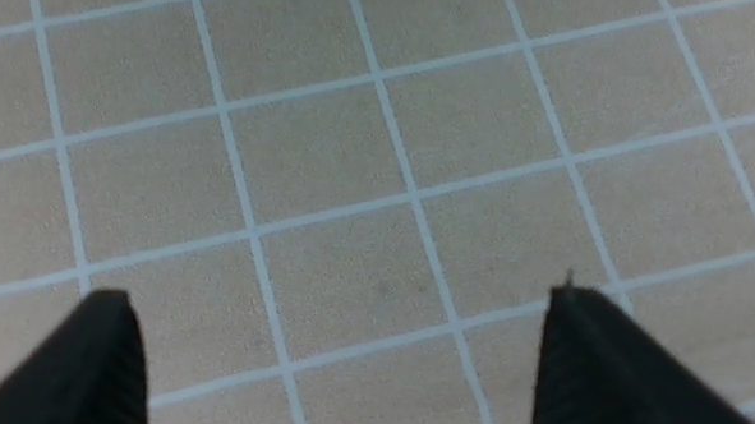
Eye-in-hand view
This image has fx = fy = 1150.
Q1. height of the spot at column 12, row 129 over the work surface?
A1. 0.0cm.

